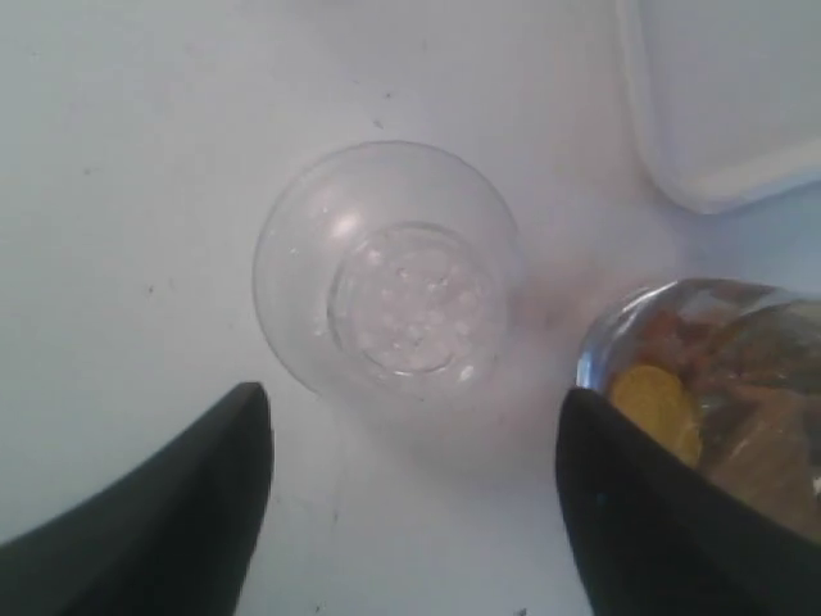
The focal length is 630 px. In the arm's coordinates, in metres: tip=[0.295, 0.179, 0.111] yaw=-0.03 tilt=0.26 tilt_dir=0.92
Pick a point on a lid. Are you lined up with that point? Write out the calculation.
Lid: at (391, 276)
Going straight down, the gripper lands at: (363, 334)
Gap right in the image ≈ 0.009 m
Gap up in the image ≈ 0.020 m
Image right, in the arm's axes = (cos(yaw), sin(yaw)) = (cos(-0.03), sin(-0.03)) = (1.000, -0.030)
Image up, in the arm's axes = (-sin(yaw), cos(yaw)) = (0.030, 1.000)
Move = gap right · image right + gap up · image up = 0.009 · (1.000, -0.030) + 0.020 · (0.030, 1.000) = (0.010, 0.020) m
Target = tip + move = (0.295, 0.179) + (0.010, 0.020) = (0.305, 0.199) m
Length of the move = √(0.010² + 0.020²) = 0.022 m
Lined up (within 0.02 m)? 0.022 ≥ 0.02, so no
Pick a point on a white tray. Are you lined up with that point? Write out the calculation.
White tray: at (739, 103)
Going straight down, the gripper lands at: (363, 334)
Gap right in the image ≈ 0.132 m
Gap up in the image ≈ 0.083 m
Image right, in the arm's axes = (cos(yaw), sin(yaw)) = (cos(-0.03), sin(-0.03)) = (1.000, -0.030)
Image up, in the arm's axes = (-sin(yaw), cos(yaw)) = (0.030, 1.000)
Move = gap right · image right + gap up · image up = 0.132 · (1.000, -0.030) + 0.083 · (0.030, 1.000) = (0.134, 0.079) m
Target = tip + move = (0.295, 0.179) + (0.134, 0.079) = (0.429, 0.258) m
Length of the move = √(0.134² + 0.079²) = 0.156 m
Lined up (within 0.02 m)? 0.156 ≥ 0.02, so no
